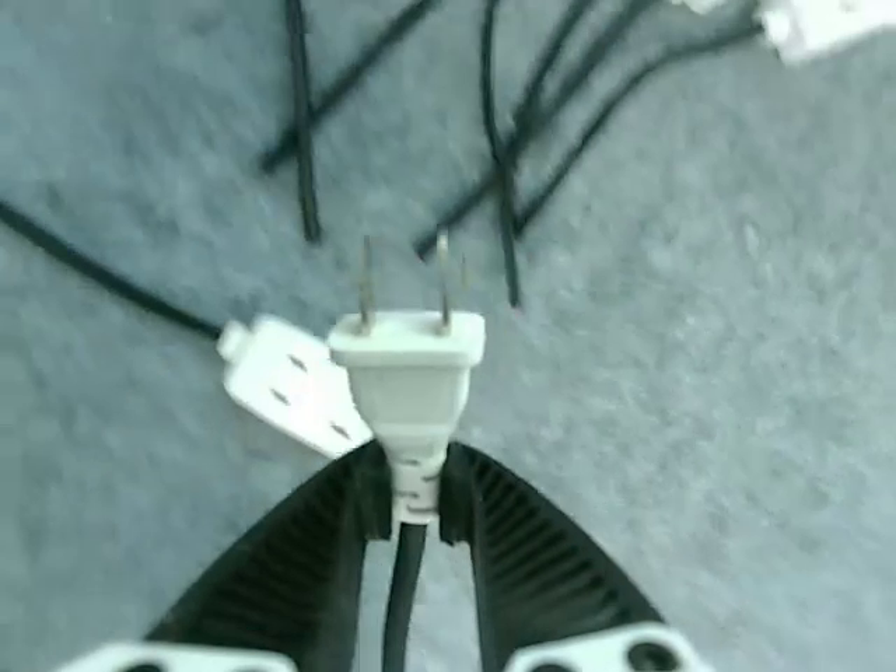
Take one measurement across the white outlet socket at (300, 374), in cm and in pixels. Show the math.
True size ≈ 3.2 cm
Edge pixels: (271, 426), (321, 340)
Apparent size = √((321 - 271)² + (426 - 340)²) = 99 px
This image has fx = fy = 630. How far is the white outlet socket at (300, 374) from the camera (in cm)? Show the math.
Distance from the camera = focal length · true size / apparent size = 630 · 3.2 / 99 = 20.4 cm
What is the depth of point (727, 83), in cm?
23.6
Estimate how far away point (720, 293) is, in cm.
23.9
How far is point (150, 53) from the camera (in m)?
0.210
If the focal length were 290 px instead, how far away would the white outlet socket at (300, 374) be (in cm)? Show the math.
Distance from the camera = focal length · true size / apparent size = 290 · 3.2 / 99 = 9.4 cm
